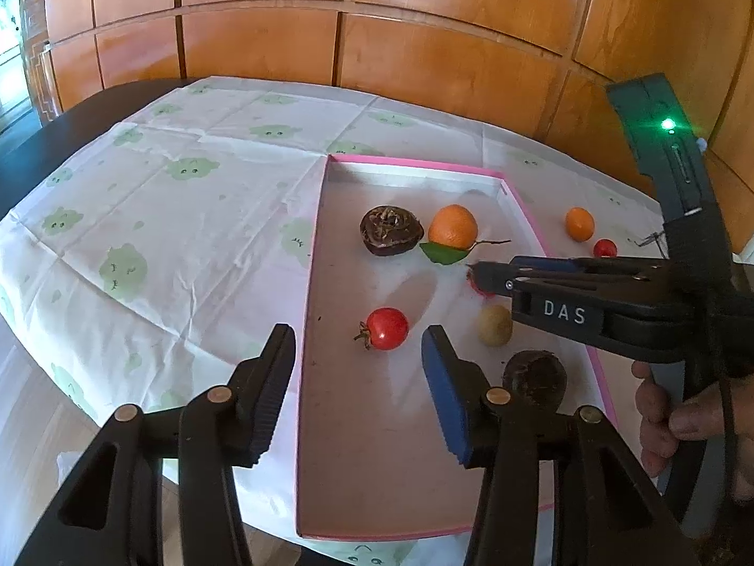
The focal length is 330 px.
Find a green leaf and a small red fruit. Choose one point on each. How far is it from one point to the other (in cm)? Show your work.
Green leaf: pixel (443, 255), depth: about 24.8 cm
Small red fruit: pixel (384, 329), depth: about 18.6 cm
Difference across the image: about 6.6 cm
Depth difference = 24.8 - 18.6 = 6.2 cm
Straight-line distance = sqrt(difference across the image^2 + depth difference^2) = sqrt(6.6^2 + 6.2^2) = 9.1 cm
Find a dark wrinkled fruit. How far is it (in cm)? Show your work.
Position in the image: (390, 231)
Edge pixels: (364, 242), (415, 217)
Size in pixels = sqrt((415 - 364)^2 + (242 - 217)^2) = 57 px
Physical size: about 4.5 cm
Distance = focal length * physical size / size in pixels = 330 * 4.5 / 57 = 26.1 cm
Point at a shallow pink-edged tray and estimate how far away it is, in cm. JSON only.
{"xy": [378, 473], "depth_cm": 14.4}
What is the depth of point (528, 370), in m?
0.166
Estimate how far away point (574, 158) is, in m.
0.499
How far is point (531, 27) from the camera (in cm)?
38.1
